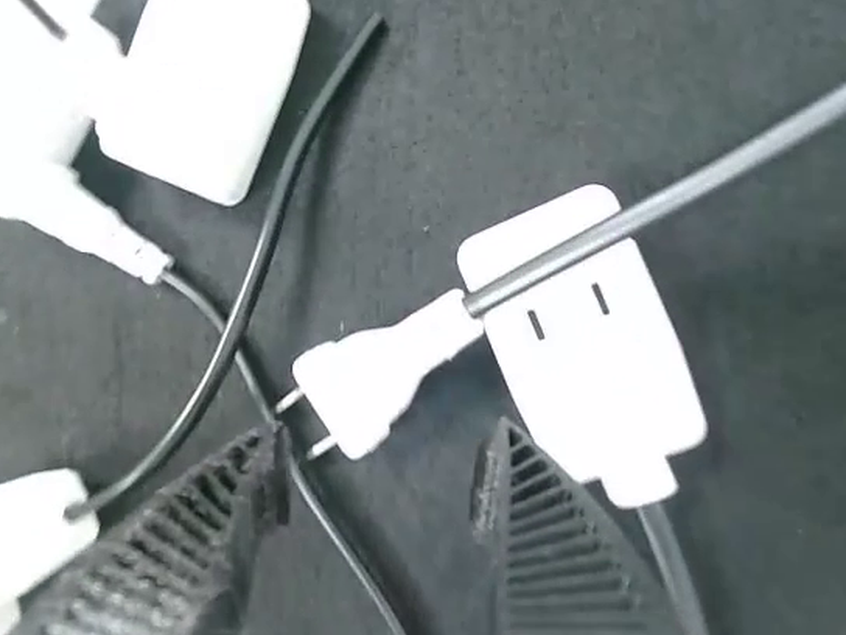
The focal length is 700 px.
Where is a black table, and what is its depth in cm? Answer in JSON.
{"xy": [629, 84], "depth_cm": 14.0}
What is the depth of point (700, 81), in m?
0.136
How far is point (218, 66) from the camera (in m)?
0.145
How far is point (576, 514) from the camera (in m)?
0.103
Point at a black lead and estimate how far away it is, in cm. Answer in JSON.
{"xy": [241, 324], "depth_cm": 16.0}
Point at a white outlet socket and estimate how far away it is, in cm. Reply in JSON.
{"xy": [582, 341], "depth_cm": 12.8}
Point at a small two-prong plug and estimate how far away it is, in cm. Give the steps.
Pixel: (367, 388)
Edges: (317, 416), (467, 314)
Size in pixels = √((467 - 317)² + (416 - 314)²) = 181 px
True size ≈ 3.7 cm
Depth = focal length × true size / size in pixels = 700 × 3.7 / 181 = 14.3 cm
